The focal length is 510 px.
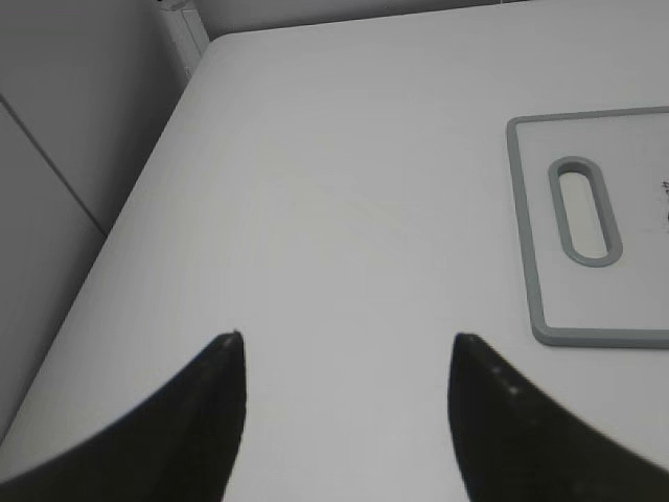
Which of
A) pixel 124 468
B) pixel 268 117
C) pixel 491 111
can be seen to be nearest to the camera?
pixel 124 468

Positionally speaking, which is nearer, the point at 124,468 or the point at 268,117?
the point at 124,468

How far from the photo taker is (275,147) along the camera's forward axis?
0.518 m

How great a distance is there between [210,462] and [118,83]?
55.1 centimetres

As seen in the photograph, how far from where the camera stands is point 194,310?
1.344 feet

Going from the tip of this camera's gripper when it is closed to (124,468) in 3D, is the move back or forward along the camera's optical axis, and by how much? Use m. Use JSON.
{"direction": "back", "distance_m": 0.053}

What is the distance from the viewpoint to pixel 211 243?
45.2cm

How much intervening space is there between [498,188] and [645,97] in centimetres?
16.8

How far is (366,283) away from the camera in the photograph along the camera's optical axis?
394 millimetres

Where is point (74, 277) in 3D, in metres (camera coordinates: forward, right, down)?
(0.463, -0.235, 0.038)

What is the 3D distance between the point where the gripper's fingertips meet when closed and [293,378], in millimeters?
248

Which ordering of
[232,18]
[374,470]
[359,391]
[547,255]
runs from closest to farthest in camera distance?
[374,470]
[359,391]
[547,255]
[232,18]

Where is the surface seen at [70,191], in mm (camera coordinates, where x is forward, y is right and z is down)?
(472, -243, -40)

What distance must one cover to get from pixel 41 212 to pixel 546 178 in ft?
1.375

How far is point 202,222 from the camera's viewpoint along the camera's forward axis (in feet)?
1.547

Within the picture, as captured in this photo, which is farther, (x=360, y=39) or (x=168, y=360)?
(x=360, y=39)

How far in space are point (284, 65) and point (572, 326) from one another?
0.436 metres

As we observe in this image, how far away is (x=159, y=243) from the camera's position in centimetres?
46.4

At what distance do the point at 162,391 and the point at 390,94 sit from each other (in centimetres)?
48.7

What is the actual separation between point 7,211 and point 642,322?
18.09 inches

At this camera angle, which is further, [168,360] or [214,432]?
[168,360]

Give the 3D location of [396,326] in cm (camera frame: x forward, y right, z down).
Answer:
(36.7, 4.2, 6.5)

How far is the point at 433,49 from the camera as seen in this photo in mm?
573

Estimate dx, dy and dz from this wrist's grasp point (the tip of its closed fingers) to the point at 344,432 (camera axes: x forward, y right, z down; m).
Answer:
(0.207, 0.002, 0.093)

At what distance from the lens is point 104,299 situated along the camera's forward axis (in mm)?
435

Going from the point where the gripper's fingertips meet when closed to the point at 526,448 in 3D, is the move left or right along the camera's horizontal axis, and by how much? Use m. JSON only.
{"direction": "right", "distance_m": 0.026}

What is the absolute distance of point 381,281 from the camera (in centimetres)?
39.3
